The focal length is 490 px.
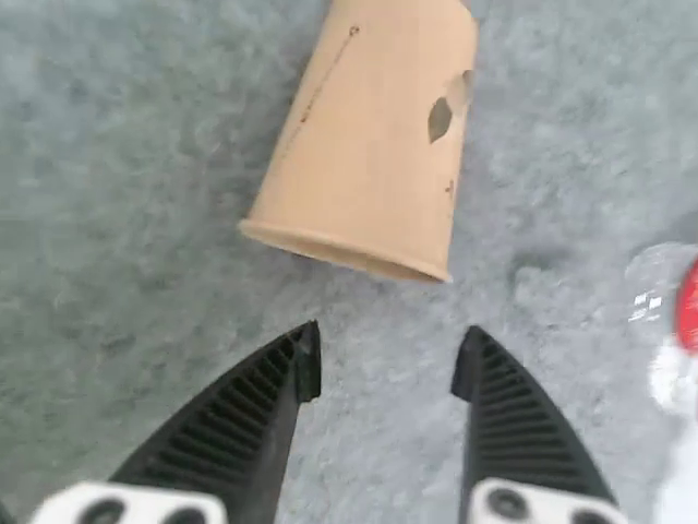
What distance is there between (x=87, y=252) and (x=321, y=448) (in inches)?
5.12

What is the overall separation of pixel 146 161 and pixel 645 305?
29.7 centimetres

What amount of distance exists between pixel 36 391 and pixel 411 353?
0.15 meters

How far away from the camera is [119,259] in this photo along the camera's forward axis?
172 mm

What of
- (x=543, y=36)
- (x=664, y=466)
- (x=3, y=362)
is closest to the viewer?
(x=3, y=362)

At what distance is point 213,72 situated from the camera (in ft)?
0.58

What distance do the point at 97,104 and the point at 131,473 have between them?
0.13m

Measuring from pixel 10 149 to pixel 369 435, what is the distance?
185 mm

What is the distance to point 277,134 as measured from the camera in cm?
18.9

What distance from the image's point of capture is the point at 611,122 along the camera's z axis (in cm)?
26.9

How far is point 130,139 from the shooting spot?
0.551 ft

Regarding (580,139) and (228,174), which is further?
(580,139)

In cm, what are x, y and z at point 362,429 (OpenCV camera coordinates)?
(0.1, 8.0, 23.6)

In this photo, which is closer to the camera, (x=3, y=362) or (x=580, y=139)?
(x=3, y=362)

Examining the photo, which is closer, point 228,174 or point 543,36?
point 228,174

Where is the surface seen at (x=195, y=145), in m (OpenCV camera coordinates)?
(-0.059, -0.042, 0.177)

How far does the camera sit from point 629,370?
12.84 inches

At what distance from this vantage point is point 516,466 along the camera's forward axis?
85 mm

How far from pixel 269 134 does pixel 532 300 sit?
0.15 metres

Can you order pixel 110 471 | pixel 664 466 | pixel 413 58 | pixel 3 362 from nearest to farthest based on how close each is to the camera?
pixel 413 58, pixel 3 362, pixel 110 471, pixel 664 466

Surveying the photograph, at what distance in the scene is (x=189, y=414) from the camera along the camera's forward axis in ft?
0.31

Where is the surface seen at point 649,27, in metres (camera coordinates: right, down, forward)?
(0.158, -0.129, 0.269)

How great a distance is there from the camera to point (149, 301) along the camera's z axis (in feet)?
0.59
